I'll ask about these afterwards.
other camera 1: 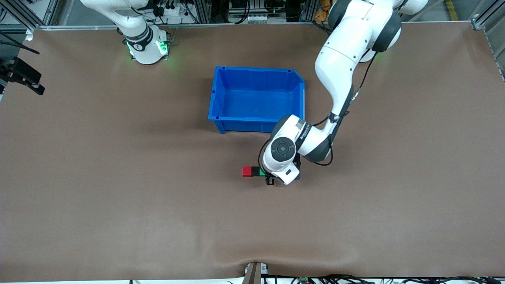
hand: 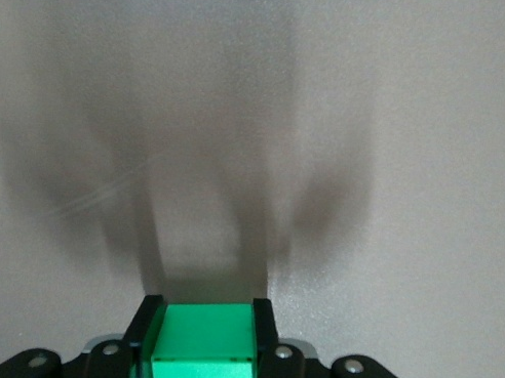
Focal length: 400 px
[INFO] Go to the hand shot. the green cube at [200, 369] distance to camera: 0.120 m
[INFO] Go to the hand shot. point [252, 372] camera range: 0.122 m
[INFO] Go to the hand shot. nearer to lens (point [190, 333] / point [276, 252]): point [190, 333]
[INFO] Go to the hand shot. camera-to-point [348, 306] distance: 0.159 m
